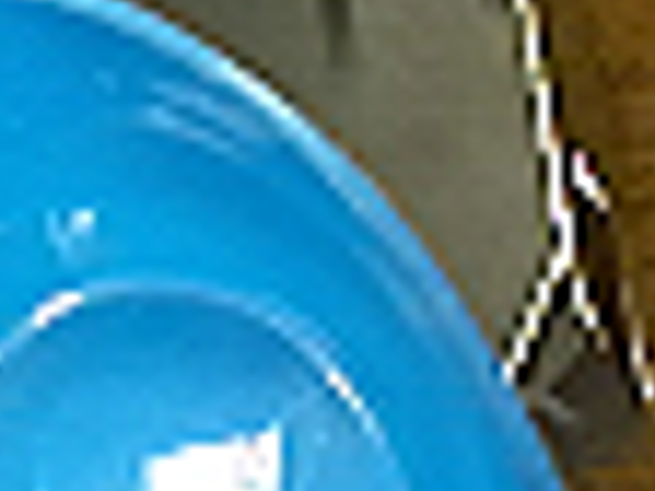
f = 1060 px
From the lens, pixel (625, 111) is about 0.786 m away.
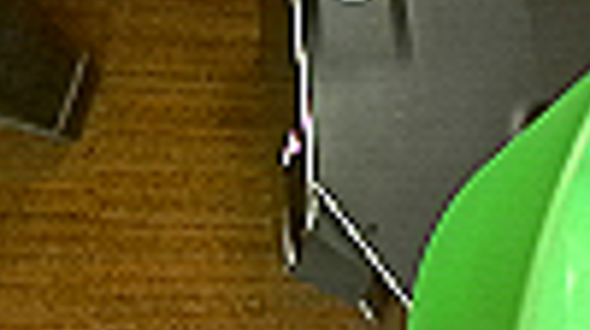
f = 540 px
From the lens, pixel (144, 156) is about 0.734 m away.
